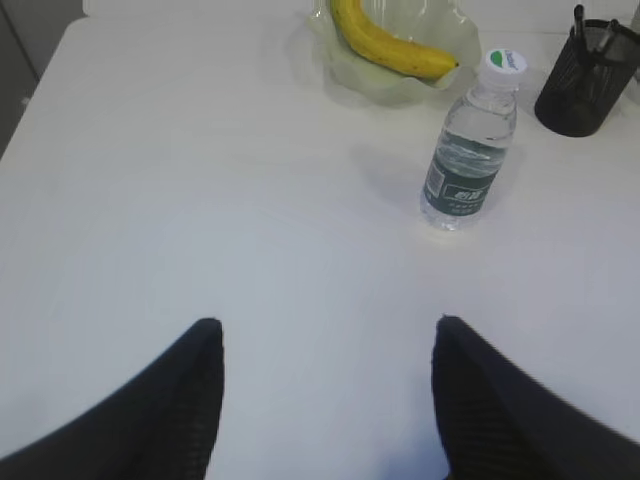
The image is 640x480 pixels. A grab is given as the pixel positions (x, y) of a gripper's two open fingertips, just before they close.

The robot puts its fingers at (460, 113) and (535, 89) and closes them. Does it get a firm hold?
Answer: Yes

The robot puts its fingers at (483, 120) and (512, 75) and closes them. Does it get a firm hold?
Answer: Yes

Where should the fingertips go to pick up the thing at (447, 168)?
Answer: [[459, 67], [522, 123]]

